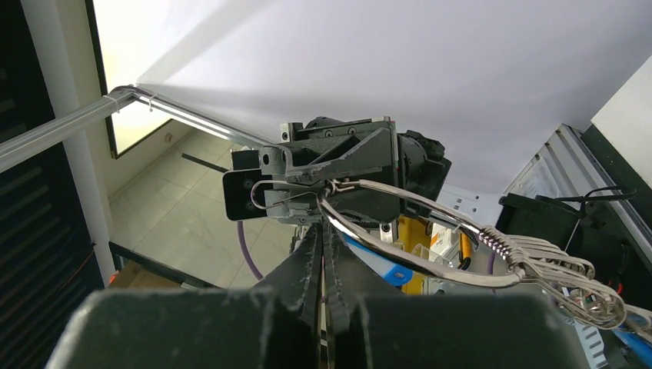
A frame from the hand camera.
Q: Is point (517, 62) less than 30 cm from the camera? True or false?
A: False.
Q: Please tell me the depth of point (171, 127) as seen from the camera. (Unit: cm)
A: 332.7 cm.
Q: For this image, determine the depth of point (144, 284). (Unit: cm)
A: 252.2 cm.
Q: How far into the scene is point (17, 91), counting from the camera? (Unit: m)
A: 1.692 m.
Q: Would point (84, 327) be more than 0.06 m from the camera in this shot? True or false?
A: False.
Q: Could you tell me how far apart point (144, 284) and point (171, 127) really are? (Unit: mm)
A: 1583 mm.
